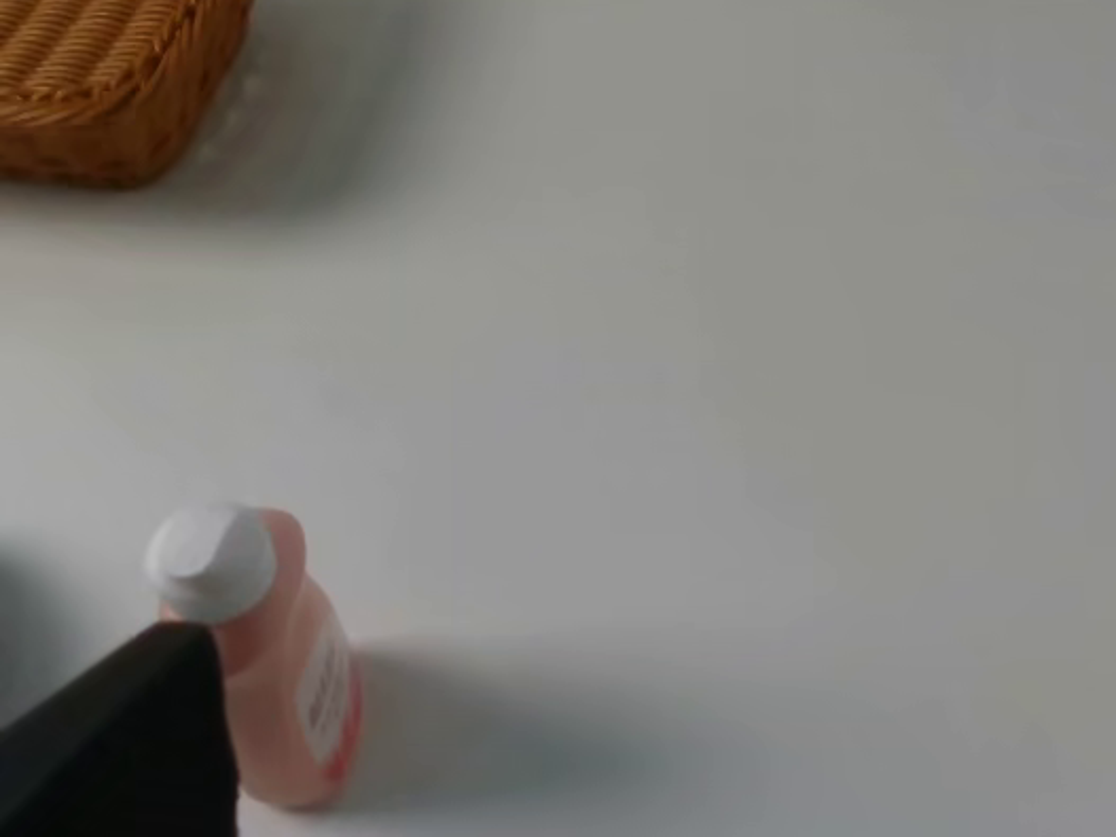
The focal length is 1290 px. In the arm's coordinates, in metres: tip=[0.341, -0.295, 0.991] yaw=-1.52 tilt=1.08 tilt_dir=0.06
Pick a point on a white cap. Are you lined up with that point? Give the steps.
White cap: pixel (212, 562)
Where the gripper would land if it went straight down: below the picture
Offset right in the picture ~ -0.106 m
Offset up in the picture ~ 0.096 m
Picture right, in the arm's axes = (cos(yaw), sin(yaw)) = (cos(-1.52), sin(-1.52)) = (0.051, -0.999)
Picture up, in the arm's axes = (-sin(yaw), cos(yaw)) = (0.999, 0.051)
Move = offset right * picture right + offset up * picture up = -0.106 * (0.051, -0.999) + 0.096 * (0.999, 0.051) = (0.090, 0.111) m
Goal = tip + move = (0.341, -0.295) + (0.090, 0.111) = (0.431, -0.184) m
Distance to move = sqrt(0.090**2 + 0.111**2) = 0.143 m
Lined up (within 0.02 m)? 0.143 >= 0.02, so no
